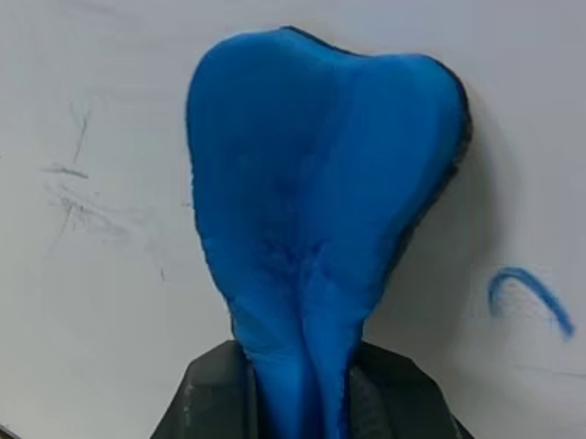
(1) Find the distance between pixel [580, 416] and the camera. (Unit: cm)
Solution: 10.0 centimetres.
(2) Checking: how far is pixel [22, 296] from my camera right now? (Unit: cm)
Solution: 13.9 centimetres.
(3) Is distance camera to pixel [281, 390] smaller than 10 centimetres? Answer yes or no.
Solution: Yes.
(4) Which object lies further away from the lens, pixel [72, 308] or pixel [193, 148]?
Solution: Pixel [72, 308].
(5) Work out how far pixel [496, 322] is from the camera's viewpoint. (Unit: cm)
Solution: 10.1 centimetres.
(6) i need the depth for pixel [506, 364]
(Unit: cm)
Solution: 10.2 centimetres.
